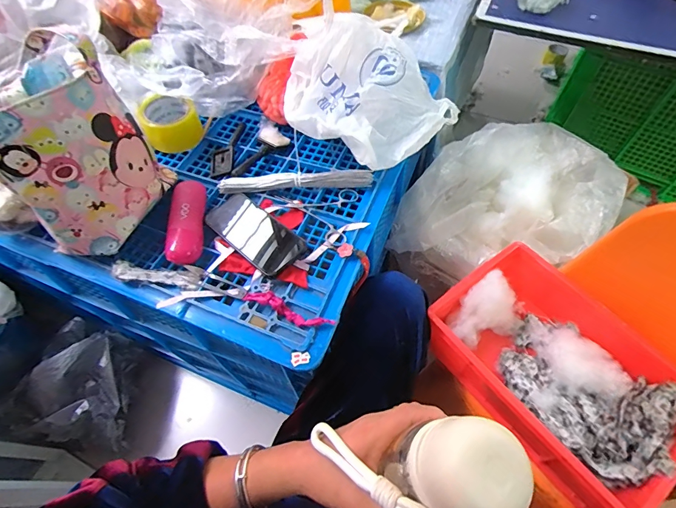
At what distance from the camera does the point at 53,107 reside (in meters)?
0.435

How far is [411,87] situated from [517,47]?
112.8 cm

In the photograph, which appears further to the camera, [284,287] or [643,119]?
[643,119]

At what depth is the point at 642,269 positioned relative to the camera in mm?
597

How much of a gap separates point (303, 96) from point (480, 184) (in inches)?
16.71

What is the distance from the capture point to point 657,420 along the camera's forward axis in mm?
521

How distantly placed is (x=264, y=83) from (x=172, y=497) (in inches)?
25.17

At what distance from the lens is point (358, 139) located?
57.5 centimetres

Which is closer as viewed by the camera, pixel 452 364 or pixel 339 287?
pixel 339 287

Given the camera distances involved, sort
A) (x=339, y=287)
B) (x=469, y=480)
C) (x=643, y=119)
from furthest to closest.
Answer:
(x=643, y=119) > (x=339, y=287) > (x=469, y=480)

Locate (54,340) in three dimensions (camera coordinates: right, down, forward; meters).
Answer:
(-0.576, 0.175, 0.763)

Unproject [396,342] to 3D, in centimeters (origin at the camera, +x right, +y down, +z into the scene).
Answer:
(8.4, 12.7, 54.0)

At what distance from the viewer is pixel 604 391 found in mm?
559

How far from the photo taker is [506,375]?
617 millimetres

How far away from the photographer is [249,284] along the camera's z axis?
1.762 feet

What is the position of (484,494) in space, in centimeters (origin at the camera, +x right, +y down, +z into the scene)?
(9.1, 15.0, 23.5)

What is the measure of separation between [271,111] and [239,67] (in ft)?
0.309

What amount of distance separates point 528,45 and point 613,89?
0.533 meters

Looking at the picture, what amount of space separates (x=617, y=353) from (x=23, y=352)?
3.474 feet

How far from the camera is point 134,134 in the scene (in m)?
0.530

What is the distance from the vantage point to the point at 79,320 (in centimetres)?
82.4

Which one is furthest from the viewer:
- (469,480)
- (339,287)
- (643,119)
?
(643,119)

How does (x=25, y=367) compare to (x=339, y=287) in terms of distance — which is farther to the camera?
(x=25, y=367)
